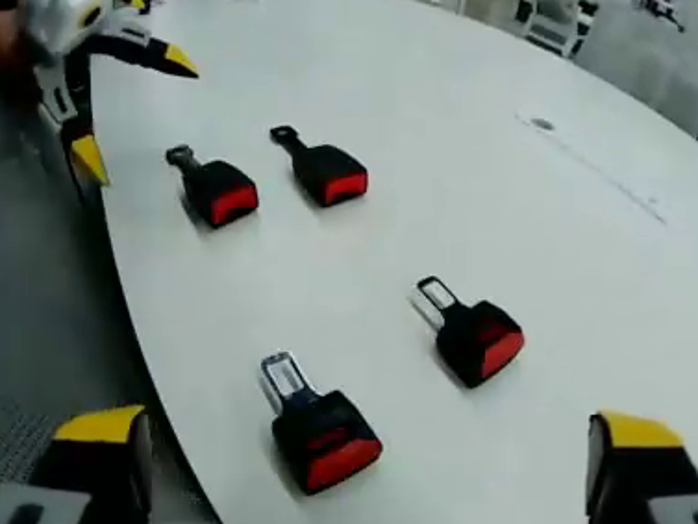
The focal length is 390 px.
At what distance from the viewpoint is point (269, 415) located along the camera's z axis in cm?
24.7

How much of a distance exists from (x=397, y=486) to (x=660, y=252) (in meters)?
0.40

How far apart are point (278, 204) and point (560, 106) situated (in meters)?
0.64

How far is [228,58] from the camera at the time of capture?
38.04 inches

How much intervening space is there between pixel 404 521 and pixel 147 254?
338 mm

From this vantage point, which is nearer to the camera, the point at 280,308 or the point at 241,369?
the point at 241,369

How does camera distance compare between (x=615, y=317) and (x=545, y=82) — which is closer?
(x=615, y=317)

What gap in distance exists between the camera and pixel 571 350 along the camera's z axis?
276 millimetres

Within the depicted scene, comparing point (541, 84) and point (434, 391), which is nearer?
point (434, 391)

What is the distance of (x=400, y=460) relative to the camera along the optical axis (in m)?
0.22

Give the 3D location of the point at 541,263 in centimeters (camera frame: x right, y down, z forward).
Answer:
(18.7, 0.3, 34.9)

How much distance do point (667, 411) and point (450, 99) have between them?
63.7 centimetres

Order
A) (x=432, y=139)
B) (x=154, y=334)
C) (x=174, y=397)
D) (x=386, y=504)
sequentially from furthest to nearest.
1. (x=432, y=139)
2. (x=154, y=334)
3. (x=174, y=397)
4. (x=386, y=504)

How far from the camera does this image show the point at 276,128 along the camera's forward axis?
56.5cm

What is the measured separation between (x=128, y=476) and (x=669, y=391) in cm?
36.4

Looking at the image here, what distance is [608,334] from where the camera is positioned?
0.28 m

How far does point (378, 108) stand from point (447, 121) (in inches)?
4.79

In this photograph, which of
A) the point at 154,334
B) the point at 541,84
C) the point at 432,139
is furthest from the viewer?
the point at 541,84

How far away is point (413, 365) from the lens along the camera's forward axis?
27.5cm

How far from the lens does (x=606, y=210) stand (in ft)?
1.36

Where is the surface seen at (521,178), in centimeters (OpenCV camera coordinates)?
(22.2, -10.6, 46.3)

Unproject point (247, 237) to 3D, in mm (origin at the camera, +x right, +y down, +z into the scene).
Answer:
(-102, -24, 384)

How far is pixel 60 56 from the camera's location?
0.25m
